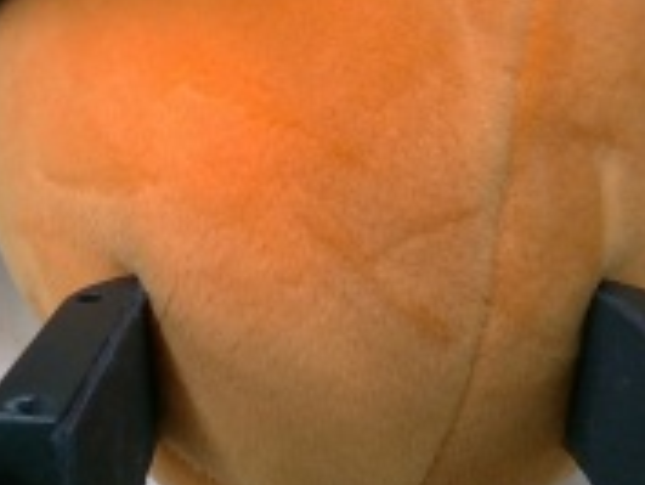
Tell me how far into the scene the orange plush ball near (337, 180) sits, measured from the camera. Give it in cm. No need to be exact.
8 cm.
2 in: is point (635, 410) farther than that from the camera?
Yes.
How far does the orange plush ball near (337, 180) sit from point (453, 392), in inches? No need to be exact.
1 in.
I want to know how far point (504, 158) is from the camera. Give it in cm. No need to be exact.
8 cm.
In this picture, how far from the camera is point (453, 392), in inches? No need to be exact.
3 in.
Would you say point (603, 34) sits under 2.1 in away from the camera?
No.
